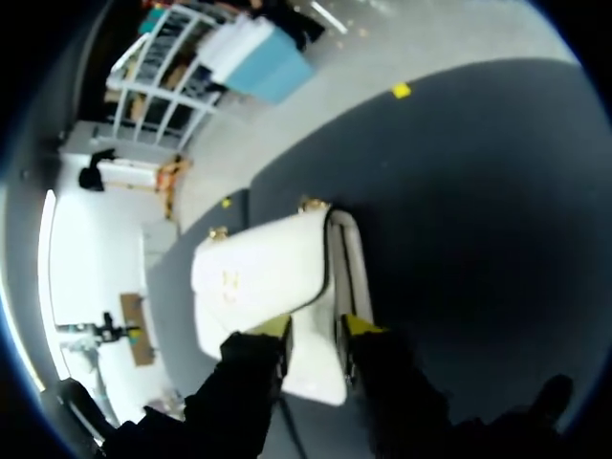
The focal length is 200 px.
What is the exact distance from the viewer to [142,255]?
2007mm

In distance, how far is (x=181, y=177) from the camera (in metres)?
2.719

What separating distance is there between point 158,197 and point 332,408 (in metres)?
3.449

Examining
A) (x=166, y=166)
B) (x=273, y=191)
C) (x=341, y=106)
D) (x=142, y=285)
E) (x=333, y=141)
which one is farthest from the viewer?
(x=166, y=166)

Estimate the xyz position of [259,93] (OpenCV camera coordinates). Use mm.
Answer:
(-447, -1154, 1283)

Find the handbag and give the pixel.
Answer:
(263,282)

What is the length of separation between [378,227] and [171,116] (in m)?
3.980

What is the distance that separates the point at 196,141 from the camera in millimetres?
2528

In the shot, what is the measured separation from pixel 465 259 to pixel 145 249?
3102 mm

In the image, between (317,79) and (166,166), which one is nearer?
(317,79)

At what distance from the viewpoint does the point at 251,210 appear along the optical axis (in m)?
0.246

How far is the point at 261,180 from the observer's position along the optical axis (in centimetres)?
23.9

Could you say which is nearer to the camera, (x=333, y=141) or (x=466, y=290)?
(x=466, y=290)

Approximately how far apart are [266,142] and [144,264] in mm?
2232

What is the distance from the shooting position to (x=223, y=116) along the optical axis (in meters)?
2.074

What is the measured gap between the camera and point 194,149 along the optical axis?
8.265 ft

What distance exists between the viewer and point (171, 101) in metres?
1.863

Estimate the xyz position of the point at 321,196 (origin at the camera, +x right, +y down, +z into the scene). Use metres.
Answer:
(0.006, -0.038, 0.186)
